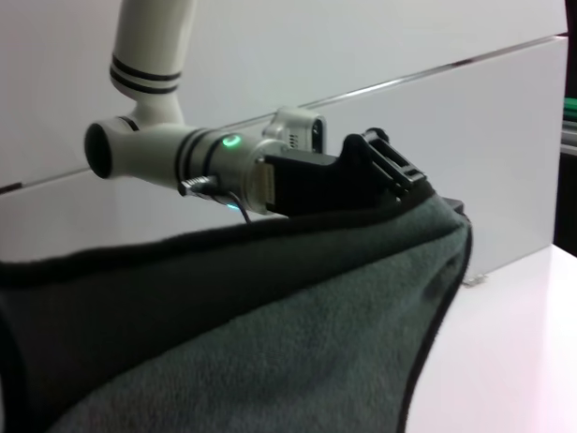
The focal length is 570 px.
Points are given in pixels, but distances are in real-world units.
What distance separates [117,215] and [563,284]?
0.714 meters

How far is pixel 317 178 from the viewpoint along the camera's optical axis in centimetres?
32.4

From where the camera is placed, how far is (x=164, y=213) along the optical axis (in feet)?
2.263

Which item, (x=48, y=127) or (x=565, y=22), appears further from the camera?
(x=565, y=22)

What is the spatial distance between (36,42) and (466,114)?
22.74 inches

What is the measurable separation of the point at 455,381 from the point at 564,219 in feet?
4.688

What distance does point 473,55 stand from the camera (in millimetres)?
812

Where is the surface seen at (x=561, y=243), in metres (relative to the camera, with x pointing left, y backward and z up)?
(-0.981, -2.049, -0.096)

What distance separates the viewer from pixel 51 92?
59.8 cm

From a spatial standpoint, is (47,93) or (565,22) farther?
(565,22)

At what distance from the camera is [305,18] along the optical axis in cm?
68.7

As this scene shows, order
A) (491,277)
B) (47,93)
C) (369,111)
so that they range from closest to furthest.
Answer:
(47,93), (369,111), (491,277)

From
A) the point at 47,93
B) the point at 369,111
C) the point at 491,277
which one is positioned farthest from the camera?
the point at 491,277

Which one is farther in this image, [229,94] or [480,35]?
[480,35]

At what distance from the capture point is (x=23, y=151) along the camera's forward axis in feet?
1.981

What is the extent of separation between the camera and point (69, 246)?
25.71 inches

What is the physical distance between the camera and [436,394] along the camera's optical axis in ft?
2.574

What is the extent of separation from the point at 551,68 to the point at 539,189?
0.653 feet

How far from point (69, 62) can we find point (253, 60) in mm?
204

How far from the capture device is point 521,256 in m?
0.998

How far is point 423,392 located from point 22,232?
554 millimetres

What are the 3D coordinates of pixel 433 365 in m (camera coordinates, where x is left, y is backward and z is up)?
(-0.210, -0.826, -0.216)

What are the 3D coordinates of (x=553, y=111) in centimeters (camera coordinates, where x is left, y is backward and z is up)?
(-42.3, -91.3, 16.7)
